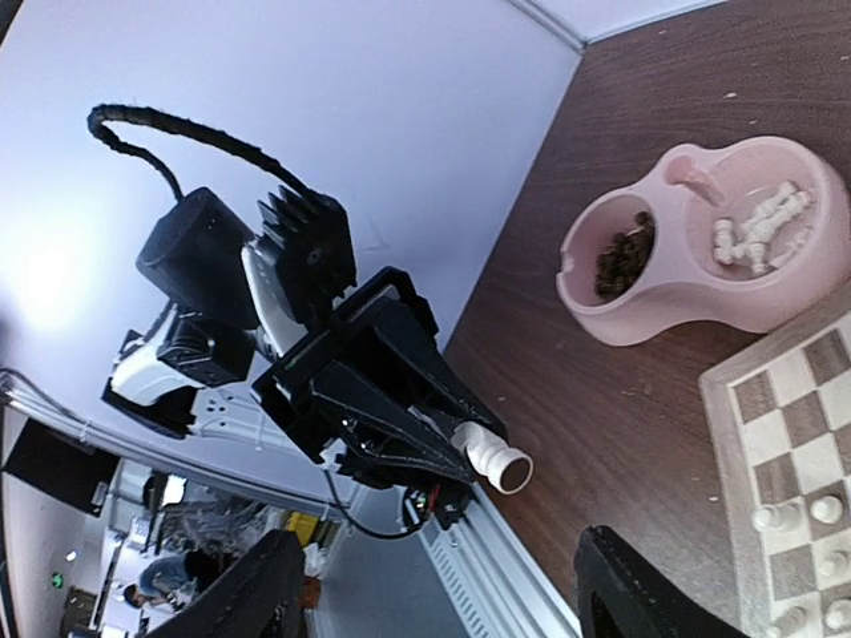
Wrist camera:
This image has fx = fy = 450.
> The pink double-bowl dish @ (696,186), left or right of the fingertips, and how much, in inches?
Approximately 9.0 inches to the right.
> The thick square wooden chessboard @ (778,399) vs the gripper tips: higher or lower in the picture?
In the picture, the thick square wooden chessboard @ (778,399) appears higher than the gripper tips.
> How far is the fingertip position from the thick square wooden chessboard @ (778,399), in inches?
About 10.6 inches straight-line.
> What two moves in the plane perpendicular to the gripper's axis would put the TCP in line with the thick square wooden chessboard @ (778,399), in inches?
Move 9.0 inches to the right and 2.3 inches down.
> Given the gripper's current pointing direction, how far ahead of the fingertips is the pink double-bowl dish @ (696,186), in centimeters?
About 29.6 centimeters.
